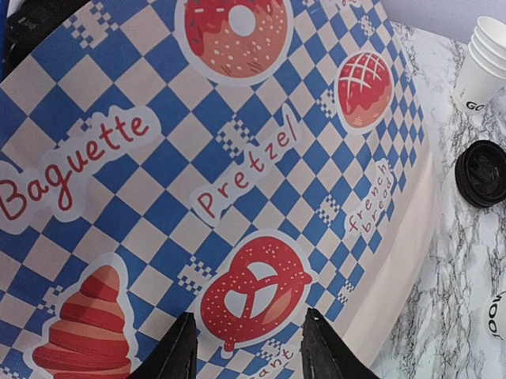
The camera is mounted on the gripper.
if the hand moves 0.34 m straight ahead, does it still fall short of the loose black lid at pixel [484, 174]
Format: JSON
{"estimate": false}
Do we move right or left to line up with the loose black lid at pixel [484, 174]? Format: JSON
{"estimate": "right"}
